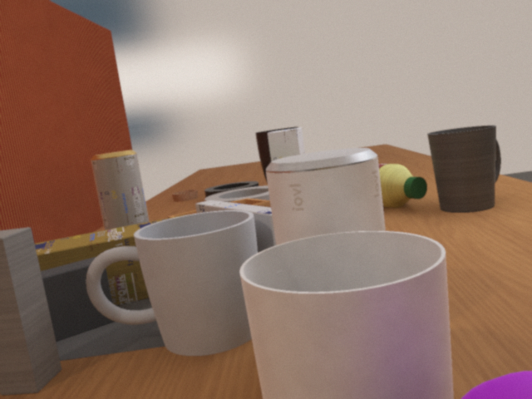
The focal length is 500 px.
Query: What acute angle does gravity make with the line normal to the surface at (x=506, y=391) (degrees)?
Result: Roughly 23 deg
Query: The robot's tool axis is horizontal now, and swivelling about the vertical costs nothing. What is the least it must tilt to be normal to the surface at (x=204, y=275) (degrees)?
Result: Roughly 4 deg
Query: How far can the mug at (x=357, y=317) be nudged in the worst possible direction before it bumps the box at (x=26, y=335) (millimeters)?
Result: Roughly 142 millimeters
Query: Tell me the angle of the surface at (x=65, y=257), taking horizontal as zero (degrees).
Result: Roughly 90 deg
